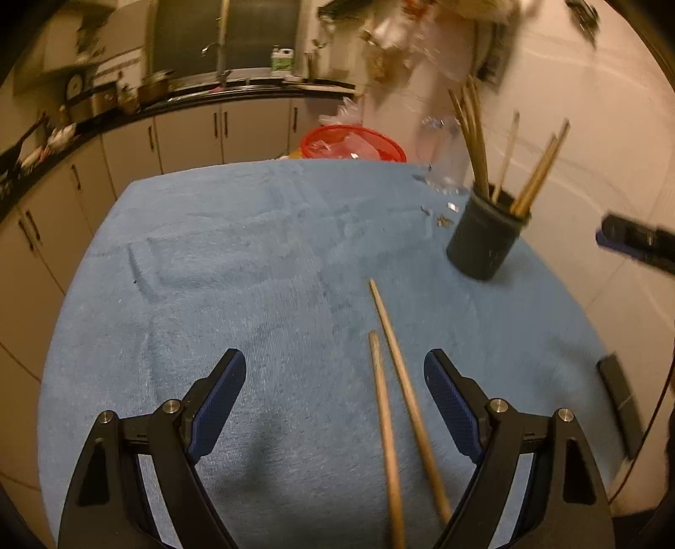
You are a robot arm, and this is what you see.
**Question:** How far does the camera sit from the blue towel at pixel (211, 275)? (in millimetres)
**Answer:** I'd estimate 231 millimetres.

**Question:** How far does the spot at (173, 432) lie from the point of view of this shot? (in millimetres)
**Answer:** The camera is 55 millimetres from the spot at (173, 432).

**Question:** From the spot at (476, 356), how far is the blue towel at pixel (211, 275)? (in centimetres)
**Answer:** About 26.1 centimetres.

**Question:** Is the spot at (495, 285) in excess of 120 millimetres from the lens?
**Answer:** Yes.

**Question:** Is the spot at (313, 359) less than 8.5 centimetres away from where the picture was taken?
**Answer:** No.

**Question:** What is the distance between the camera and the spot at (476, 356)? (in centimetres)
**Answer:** It's 20.4 centimetres away.

